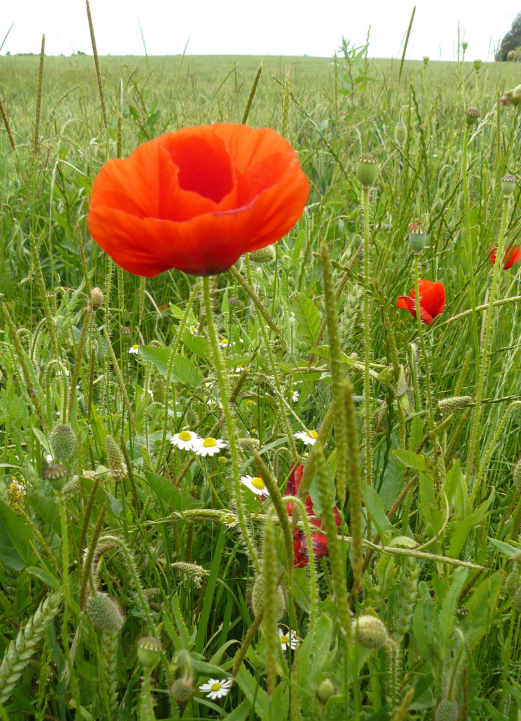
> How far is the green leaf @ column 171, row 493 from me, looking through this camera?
0.473 m from the camera.
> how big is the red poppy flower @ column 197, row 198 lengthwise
It comes to about 0.092 m.
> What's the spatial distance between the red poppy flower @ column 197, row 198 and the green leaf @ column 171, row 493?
Around 0.171 m, point to point.
